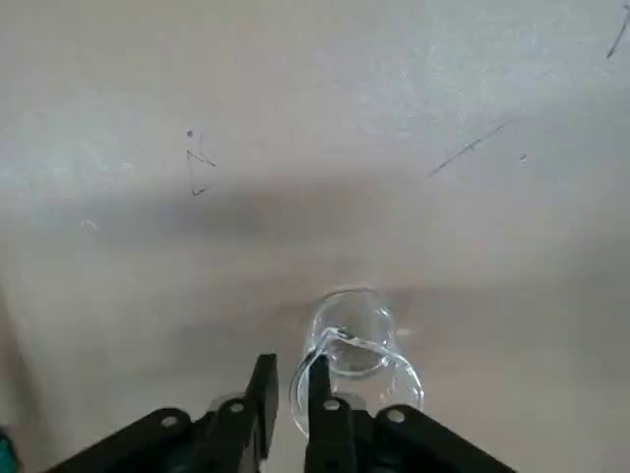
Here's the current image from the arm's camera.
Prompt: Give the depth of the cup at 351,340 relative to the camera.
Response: About 198 mm from the camera.

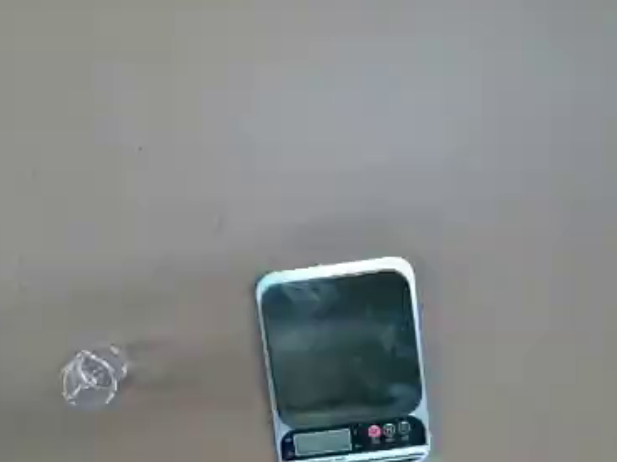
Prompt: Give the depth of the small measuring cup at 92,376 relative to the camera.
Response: About 605 mm from the camera.

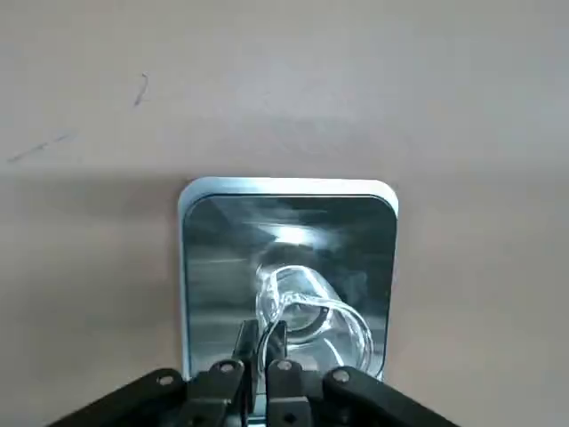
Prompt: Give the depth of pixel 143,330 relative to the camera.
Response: About 246 mm from the camera.

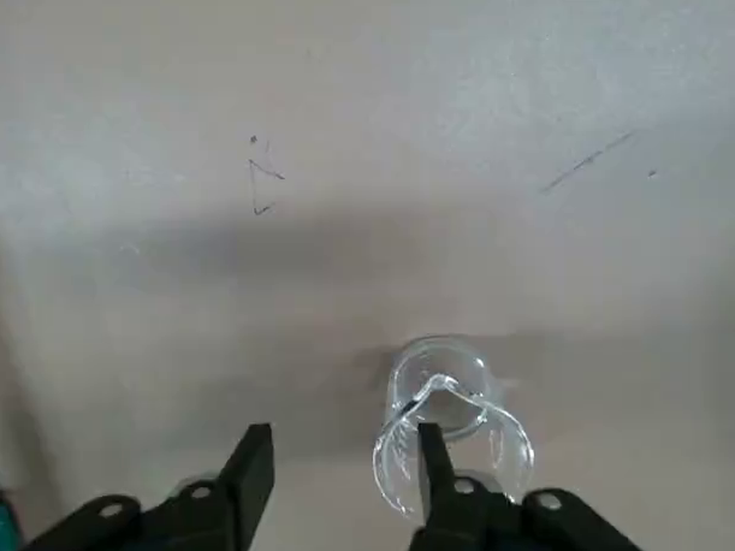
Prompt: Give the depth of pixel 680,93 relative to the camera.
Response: About 167 mm from the camera.

